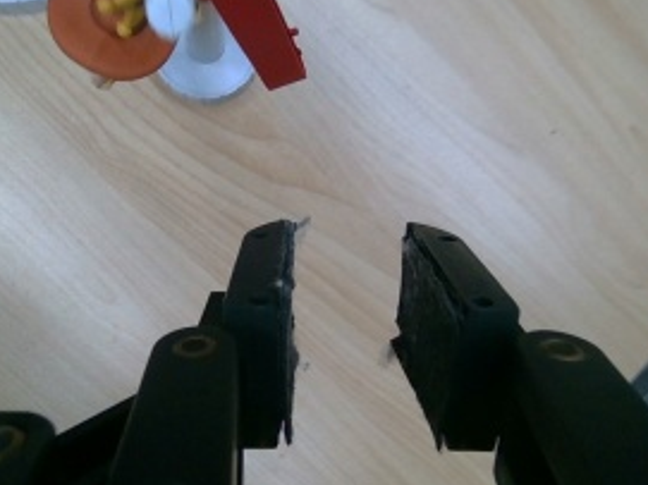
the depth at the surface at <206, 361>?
6.6 centimetres

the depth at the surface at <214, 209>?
29.1 centimetres

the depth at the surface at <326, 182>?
30.0 centimetres

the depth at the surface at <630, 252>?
33.7 centimetres

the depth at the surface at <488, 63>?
30.9 centimetres

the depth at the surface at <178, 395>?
6.0 centimetres

